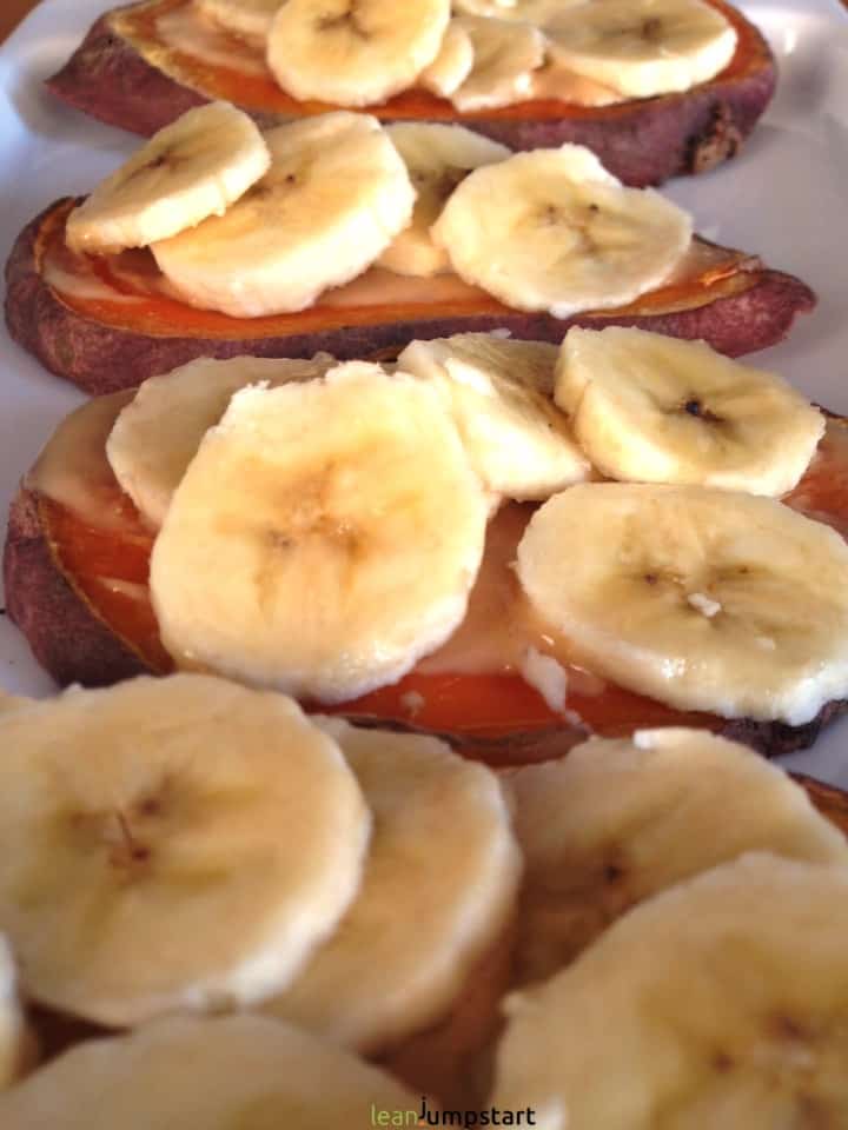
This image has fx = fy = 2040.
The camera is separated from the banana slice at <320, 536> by nineteen centimetres.
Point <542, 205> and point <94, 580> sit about seven centimetres from each other.
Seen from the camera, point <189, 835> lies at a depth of sixteen centimetres.
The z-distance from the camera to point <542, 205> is twenty-three centimetres.
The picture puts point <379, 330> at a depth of twenty-three centimetres.
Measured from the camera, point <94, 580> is twenty centimetres away.
